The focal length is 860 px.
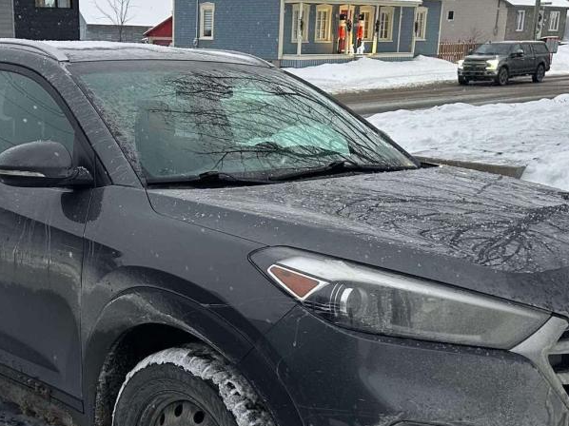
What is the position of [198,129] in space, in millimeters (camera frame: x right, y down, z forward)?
(-357, -342, 3541)

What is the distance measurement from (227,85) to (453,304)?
1.87m

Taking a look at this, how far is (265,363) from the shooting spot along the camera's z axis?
2572mm

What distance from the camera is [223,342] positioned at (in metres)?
2.66

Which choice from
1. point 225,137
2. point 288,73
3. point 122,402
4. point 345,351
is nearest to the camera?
point 345,351

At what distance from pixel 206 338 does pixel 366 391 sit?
0.56m

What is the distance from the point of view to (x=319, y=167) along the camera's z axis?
3.62 metres

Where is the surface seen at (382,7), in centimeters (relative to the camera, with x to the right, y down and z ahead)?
(528, -1130, 4886)

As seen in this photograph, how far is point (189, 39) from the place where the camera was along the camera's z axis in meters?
47.4

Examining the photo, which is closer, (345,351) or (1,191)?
(345,351)

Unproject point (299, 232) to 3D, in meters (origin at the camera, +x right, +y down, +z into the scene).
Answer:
(0.04, 0.06, 2.71)

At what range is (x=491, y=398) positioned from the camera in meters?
2.42

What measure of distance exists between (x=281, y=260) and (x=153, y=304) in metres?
0.51

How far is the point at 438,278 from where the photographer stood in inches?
99.1

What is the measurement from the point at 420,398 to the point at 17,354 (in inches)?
72.5

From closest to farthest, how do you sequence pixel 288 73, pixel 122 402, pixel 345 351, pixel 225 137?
pixel 345 351
pixel 122 402
pixel 225 137
pixel 288 73

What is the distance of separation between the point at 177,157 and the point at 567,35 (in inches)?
3013

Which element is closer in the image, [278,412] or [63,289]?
[278,412]

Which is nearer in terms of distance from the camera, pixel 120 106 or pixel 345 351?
pixel 345 351

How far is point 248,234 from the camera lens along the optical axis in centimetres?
275

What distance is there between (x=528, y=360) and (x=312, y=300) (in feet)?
2.05

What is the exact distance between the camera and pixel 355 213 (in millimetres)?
2918

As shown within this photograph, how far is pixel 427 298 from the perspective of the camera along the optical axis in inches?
97.7
